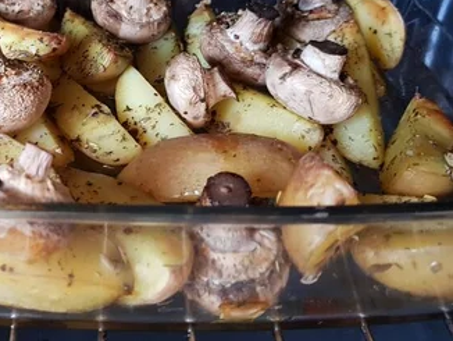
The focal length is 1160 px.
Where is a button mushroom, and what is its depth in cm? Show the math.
Pixel: (235, 258)
Edge pixels: (223, 173), (243, 319)
Span in pixels = √((243 − 223)² + (319 − 173)²) = 147 px
Physical span ≈ 5.2 cm
Distance from the camera = focal length × physical span ÷ span in pixels = 1160 × 5.2 ÷ 147 = 41.0 cm
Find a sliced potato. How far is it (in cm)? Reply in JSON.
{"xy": [4, 276], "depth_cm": 40.7}
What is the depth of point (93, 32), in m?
0.53
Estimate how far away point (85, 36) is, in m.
0.53
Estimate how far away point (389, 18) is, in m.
0.53
